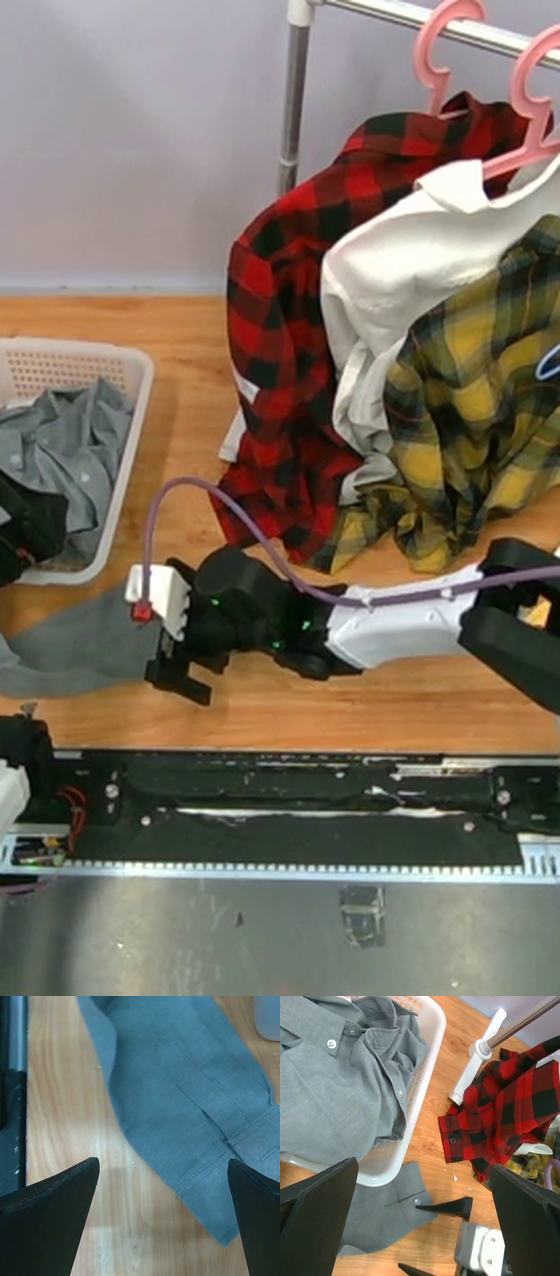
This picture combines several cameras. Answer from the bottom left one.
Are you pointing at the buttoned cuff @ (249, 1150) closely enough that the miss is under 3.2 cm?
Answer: No
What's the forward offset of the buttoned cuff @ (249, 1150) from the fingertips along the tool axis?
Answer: Around 24 mm to go.
